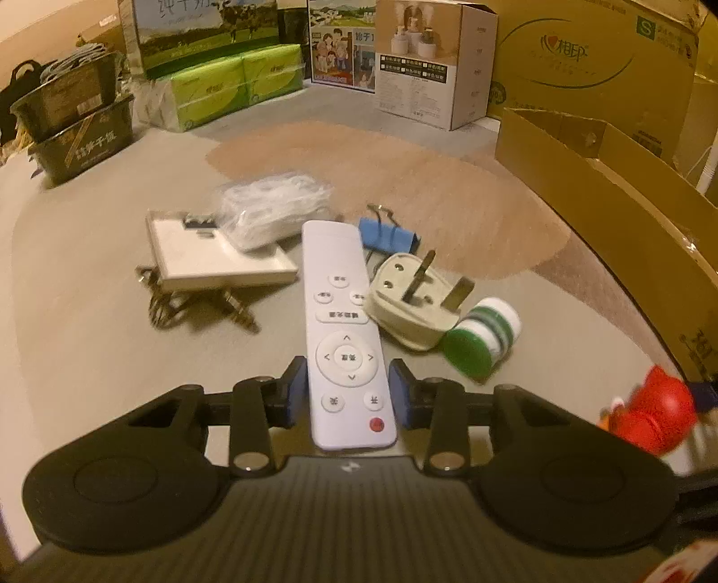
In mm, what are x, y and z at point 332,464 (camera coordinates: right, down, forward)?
(-3, 36, 60)

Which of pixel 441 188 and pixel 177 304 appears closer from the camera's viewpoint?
pixel 177 304

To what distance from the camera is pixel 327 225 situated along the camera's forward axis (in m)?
0.219

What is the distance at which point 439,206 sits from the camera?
0.894ft

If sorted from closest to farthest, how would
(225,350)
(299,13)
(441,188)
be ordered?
(225,350) < (441,188) < (299,13)

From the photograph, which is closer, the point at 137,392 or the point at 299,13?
the point at 137,392

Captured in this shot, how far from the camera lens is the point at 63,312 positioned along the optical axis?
19.4cm

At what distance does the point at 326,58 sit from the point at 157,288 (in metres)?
0.573

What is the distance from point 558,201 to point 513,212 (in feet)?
0.168

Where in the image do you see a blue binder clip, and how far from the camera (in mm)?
(385, 233), 224 mm

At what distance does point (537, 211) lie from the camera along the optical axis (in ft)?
0.898

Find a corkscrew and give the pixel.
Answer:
[242, 312]

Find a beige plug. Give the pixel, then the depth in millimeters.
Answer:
(413,305), 165 millimeters

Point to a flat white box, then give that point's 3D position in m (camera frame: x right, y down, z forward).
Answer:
(210, 260), at (-0.086, -0.015, 0.195)

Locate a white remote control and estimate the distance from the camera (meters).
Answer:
(343,332), 0.159 meters

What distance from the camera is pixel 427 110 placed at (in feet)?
1.326

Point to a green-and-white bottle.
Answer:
(485, 340)

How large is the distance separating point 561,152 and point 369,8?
0.413m

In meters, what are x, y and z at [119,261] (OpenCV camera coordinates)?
(-0.193, -0.019, 0.233)

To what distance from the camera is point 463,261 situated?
22.6 cm

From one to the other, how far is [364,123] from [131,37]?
0.425 meters

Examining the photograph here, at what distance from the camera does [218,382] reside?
0.539 ft

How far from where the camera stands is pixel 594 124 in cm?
33.2
